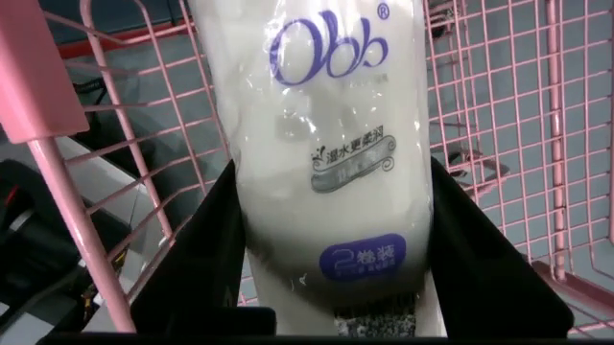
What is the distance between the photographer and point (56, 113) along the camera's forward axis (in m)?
0.124

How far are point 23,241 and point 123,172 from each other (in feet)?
0.904

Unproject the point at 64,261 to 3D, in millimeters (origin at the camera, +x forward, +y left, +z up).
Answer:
(670, 502, -190)

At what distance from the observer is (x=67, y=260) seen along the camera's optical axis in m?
0.671

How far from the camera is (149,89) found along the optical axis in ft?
2.569

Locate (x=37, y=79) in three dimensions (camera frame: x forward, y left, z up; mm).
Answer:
(119, 99, 35)

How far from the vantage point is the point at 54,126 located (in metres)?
0.121

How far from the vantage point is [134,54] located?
0.761m

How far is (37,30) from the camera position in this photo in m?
0.123

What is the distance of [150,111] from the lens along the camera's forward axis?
0.799 metres

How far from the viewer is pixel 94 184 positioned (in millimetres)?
610

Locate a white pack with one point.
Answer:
[331,143]

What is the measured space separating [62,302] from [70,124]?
31.74 inches

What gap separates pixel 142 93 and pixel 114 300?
2.518 feet

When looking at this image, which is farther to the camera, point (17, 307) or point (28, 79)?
point (17, 307)

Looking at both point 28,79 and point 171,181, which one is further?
point 171,181

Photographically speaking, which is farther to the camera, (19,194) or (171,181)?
(171,181)

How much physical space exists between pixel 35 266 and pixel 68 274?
0.199 feet
